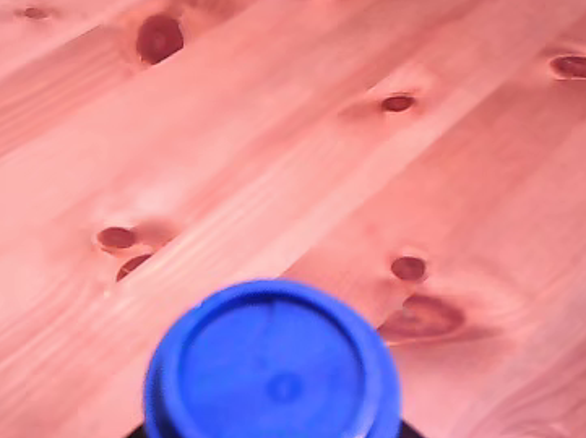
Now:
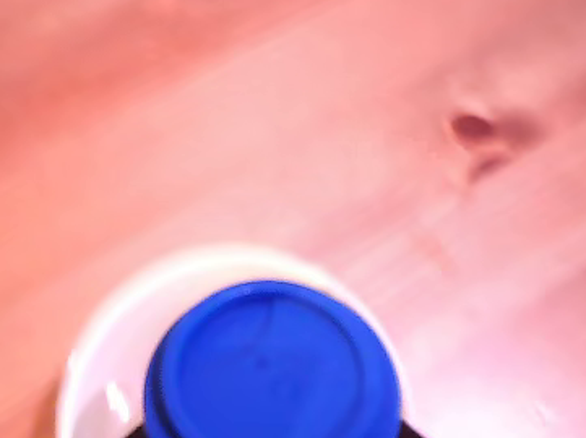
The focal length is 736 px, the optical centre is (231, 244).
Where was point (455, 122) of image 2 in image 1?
[102, 235]
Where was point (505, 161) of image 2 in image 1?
[146, 257]
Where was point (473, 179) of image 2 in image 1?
[119, 276]
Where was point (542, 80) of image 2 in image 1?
[171, 192]
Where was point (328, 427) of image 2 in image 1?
moved
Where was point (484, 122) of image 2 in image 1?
[126, 231]
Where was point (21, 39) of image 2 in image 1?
out of view
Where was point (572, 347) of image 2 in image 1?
hidden
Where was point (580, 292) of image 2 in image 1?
hidden
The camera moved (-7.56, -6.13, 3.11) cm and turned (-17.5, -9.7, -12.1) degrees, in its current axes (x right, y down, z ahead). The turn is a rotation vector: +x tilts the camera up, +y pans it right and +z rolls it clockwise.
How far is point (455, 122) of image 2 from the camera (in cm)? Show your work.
Match in image 1: (102, 235)
Lens distortion: small
Without the rotation = (102, 235) rotated by (17.5, 9.7, 12.1) degrees = (254, -10)
Parallax in x = 254 - 455 = -201 px
Pixels from centre = 254 - 231 = 23 px
Depth = (focal length * move right - pixels from centre * move ahead) / parallax = (736 * (-7.56) - 23 * 3.11) / (-201) = (-5564.16 - 71.53) / (-201) = -5635.69 / (-201) = 28.0 cm
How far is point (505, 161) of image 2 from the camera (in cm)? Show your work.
Match in image 1: (146, 257)
Lens distortion: small
Without the rotation = (146, 257) rotated by (17.5, 9.7, 12.1) degrees = (294, 22)
Parallax in x = 294 - 505 = -211 px
Pixels from centre = 294 - 231 = 63 px
Depth = (focal length * move right - pixels from centre * move ahead) / parallax = (736 * (-7.56) - 63 * 3.11) / (-211) = (-5564.16 - 195.93) / (-211) = -5760.09 / (-211) = 27.3 cm
